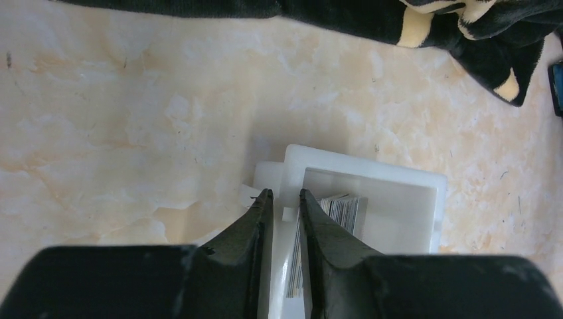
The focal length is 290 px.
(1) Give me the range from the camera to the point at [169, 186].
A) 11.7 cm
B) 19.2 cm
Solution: B) 19.2 cm
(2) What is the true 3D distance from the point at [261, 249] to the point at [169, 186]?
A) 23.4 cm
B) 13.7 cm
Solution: B) 13.7 cm
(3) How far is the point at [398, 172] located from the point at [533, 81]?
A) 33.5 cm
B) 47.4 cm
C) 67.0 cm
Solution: A) 33.5 cm
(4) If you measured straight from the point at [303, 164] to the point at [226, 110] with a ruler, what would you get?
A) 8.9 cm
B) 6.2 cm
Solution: A) 8.9 cm
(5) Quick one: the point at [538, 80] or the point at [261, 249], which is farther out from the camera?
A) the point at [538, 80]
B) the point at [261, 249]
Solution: A) the point at [538, 80]
